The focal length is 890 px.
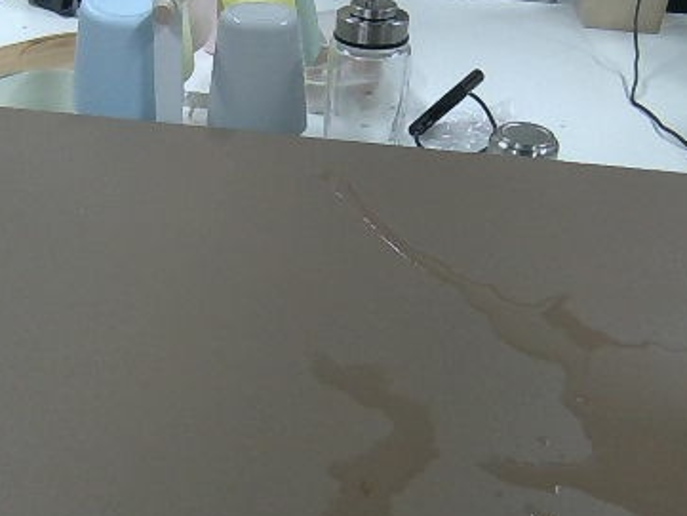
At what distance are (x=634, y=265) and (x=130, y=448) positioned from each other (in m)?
0.290

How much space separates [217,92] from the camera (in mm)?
626

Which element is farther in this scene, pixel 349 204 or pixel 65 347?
pixel 349 204

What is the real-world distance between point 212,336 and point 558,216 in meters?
0.229

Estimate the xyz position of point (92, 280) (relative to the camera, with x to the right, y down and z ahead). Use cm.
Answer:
(-12.7, 1.1, 43.9)

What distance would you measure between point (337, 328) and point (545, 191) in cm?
19.5

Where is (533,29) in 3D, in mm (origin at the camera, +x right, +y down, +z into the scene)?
(233, -280, 1124)

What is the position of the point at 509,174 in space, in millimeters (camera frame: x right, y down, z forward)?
(104, -52, 569)

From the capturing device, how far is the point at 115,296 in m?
0.430

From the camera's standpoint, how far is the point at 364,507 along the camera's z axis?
1.093 feet

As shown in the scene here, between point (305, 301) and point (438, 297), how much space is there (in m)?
0.068

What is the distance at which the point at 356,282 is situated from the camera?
456 mm

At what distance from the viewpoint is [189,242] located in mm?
474

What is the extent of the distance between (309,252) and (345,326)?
65 mm

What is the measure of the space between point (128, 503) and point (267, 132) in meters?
0.321

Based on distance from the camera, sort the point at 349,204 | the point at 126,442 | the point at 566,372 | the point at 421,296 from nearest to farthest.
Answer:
the point at 126,442 < the point at 566,372 < the point at 421,296 < the point at 349,204

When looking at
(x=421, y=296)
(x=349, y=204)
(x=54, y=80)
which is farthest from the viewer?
(x=54, y=80)

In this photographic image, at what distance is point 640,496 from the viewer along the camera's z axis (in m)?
0.350

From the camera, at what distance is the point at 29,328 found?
404 mm

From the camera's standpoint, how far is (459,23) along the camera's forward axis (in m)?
1.127

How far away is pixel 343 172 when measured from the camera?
55.4 cm

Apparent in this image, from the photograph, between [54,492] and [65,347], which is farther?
[65,347]
